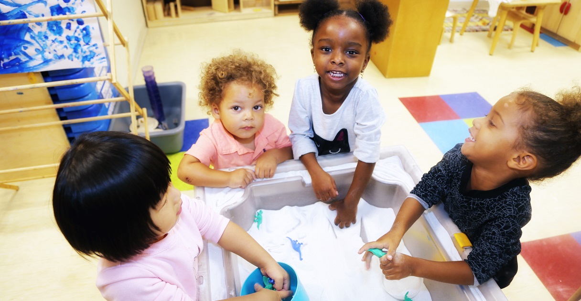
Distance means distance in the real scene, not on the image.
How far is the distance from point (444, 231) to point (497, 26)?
294 centimetres

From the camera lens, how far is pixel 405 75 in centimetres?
254

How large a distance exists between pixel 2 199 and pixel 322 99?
1555 millimetres

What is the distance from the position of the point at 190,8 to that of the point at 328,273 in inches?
127

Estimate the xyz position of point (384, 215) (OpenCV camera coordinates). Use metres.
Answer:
(0.32, 0.22, 1.16)

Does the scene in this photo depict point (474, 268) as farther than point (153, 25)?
No

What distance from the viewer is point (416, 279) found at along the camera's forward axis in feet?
3.25

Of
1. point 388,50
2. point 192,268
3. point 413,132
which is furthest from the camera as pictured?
point 388,50

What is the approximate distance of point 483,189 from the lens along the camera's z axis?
2.80 feet

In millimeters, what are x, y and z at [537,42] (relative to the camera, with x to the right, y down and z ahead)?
(2166, -948, 3031)

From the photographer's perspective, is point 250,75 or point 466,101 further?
point 466,101

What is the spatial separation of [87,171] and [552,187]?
1931 mm

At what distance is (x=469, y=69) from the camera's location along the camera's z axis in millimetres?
2650

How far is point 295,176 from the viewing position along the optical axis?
3.71 feet

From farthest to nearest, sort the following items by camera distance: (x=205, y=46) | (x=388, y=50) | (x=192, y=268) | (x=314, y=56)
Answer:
(x=205, y=46)
(x=388, y=50)
(x=314, y=56)
(x=192, y=268)

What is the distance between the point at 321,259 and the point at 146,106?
157 centimetres

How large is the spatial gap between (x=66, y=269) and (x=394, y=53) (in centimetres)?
224

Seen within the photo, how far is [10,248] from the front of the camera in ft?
4.55

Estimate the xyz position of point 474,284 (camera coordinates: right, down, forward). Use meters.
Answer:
(0.43, 0.31, 0.81)

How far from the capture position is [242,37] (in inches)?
122

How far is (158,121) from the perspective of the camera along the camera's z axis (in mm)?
2025

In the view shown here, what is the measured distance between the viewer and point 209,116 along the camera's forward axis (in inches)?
84.7
